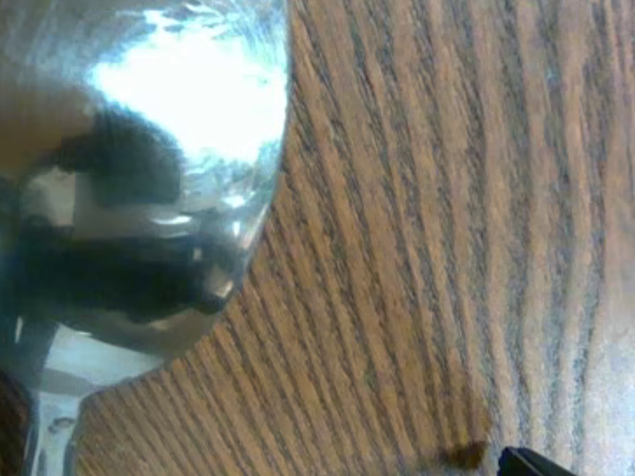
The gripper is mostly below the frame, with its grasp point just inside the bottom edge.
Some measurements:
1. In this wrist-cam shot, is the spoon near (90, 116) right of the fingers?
nope
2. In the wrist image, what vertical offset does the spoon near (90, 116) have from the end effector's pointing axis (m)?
0.060 up
